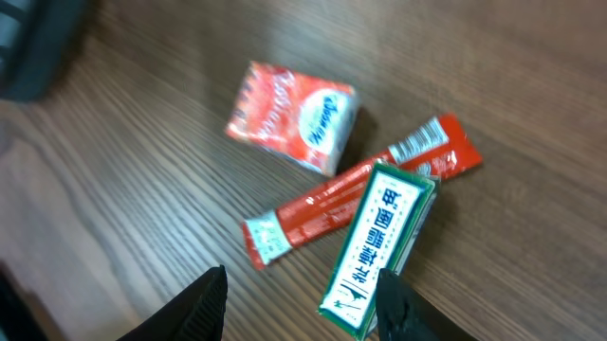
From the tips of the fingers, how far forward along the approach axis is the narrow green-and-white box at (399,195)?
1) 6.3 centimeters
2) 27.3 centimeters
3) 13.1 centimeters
1)
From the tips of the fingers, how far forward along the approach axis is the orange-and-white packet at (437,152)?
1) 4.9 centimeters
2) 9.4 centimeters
2)
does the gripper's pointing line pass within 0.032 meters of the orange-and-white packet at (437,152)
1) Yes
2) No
2)
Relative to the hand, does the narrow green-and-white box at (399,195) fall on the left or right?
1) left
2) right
2)
